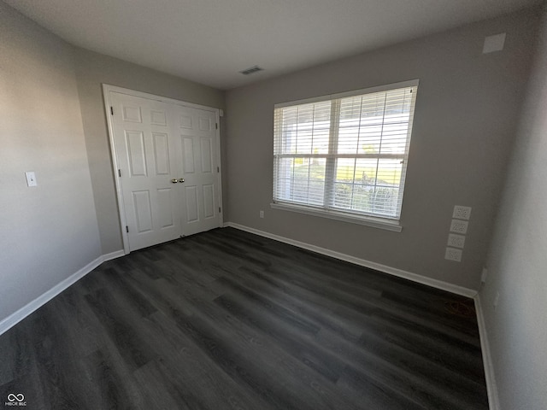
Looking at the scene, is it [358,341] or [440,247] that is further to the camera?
[440,247]

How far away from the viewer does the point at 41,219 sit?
2016 millimetres

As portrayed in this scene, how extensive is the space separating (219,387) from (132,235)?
2.53m

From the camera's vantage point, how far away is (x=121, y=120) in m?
2.79

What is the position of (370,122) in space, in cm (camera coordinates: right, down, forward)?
(110, -94, 250)

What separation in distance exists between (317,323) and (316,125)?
234cm

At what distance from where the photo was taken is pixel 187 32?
82.7 inches

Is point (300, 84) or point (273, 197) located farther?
point (273, 197)

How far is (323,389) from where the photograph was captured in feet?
4.23

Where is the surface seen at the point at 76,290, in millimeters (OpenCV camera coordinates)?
(-1983, 865, 2211)

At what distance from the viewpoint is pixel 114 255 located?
2.94 meters

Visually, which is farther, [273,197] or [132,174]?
[273,197]

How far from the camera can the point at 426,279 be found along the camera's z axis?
2383 millimetres

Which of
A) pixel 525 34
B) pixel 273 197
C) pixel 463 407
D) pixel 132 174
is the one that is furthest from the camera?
pixel 273 197

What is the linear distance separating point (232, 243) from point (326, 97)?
8.12ft

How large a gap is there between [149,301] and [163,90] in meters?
2.80

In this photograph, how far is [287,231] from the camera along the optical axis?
352 centimetres

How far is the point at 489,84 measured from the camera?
1.87 meters

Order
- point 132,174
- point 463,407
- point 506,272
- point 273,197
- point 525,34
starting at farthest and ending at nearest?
point 273,197
point 132,174
point 525,34
point 506,272
point 463,407

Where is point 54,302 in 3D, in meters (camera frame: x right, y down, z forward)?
(-2.02, 0.90, 2.02)

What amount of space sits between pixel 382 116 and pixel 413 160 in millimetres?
581

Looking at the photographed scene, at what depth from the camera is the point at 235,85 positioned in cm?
365

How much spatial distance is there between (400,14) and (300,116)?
1.48 m
